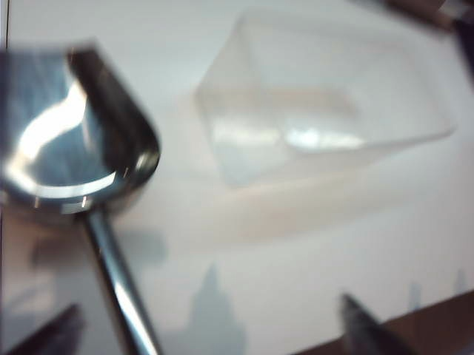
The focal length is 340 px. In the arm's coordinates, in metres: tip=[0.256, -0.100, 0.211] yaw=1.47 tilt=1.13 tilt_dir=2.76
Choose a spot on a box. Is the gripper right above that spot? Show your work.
Box: at (326, 111)
Going straight down, the gripper lands at: (91, 350)
Error right in the picture ≈ 0.237 m
Error up in the picture ≈ 0.312 m
Picture right, in the arm's axes = (cos(yaw), sin(yaw)) = (cos(1.47), sin(1.47)) = (0.101, 0.995)
Picture up, in the arm's axes = (-sin(yaw), cos(yaw)) = (-0.995, 0.101)
Move = error right × picture right + error up × picture up = 0.237 × (0.101, 0.995) + 0.312 × (-0.995, 0.101) = (-0.287, 0.267) m
Target = tip + move = (0.256, -0.100) + (-0.287, 0.267) = (-0.031, 0.167) m
Length of the move = √((-0.287)² + 0.267²) = 0.392 m
Lined up (within 0.02 m)? 0.392 ≥ 0.02, so no
